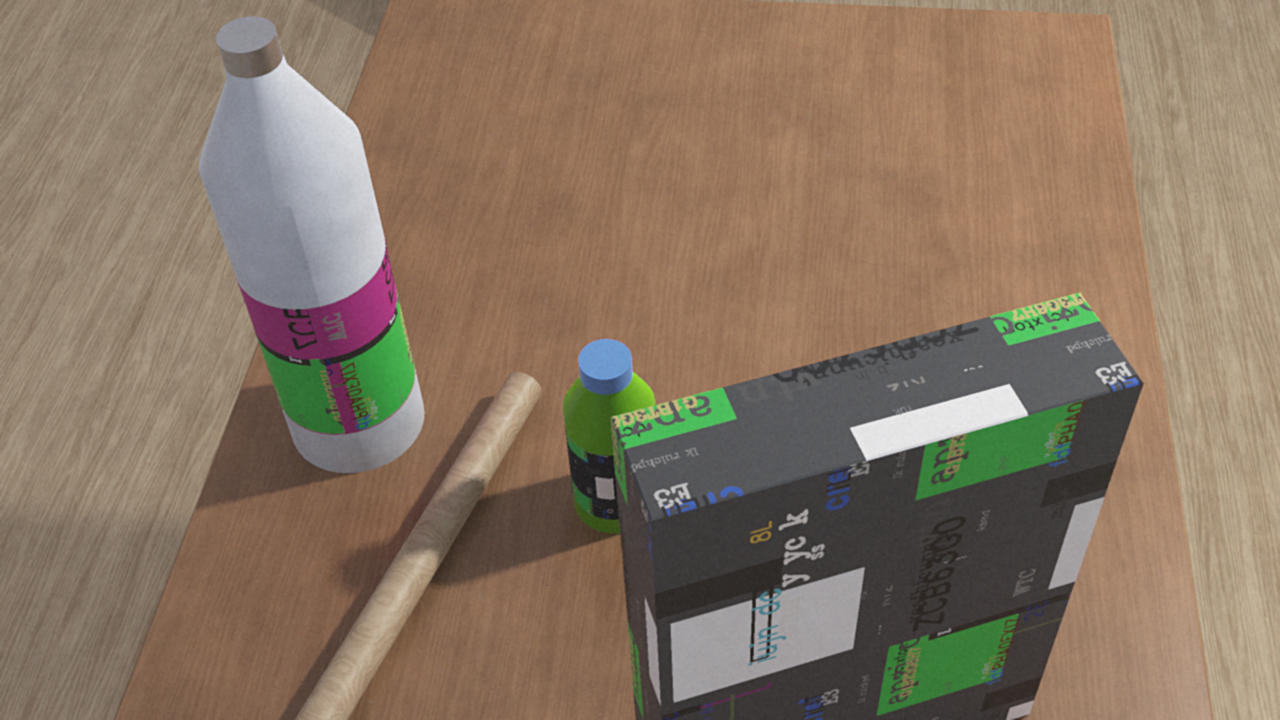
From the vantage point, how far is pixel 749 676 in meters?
0.69

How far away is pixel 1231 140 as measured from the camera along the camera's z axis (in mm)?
2534

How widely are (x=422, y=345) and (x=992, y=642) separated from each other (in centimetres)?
45.6

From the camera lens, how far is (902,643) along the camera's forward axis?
2.324ft

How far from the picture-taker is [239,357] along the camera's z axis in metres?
2.29

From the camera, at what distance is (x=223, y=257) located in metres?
2.44

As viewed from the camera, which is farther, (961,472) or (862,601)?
(862,601)

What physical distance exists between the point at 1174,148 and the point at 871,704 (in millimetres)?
2022

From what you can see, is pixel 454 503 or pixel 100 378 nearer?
pixel 454 503

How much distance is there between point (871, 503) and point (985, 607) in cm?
13.7

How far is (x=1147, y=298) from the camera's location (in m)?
1.02

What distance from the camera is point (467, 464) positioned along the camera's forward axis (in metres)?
0.92

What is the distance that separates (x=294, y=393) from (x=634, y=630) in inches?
11.88

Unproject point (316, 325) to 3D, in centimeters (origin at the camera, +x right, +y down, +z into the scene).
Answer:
(-18.5, -2.0, 84.1)

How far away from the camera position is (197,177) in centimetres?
256.9

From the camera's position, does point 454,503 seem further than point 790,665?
Yes

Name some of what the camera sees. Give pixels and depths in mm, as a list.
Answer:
- box [871,524]: 619 mm

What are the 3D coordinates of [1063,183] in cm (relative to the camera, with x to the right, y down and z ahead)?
(31.6, -13.2, 110.0)
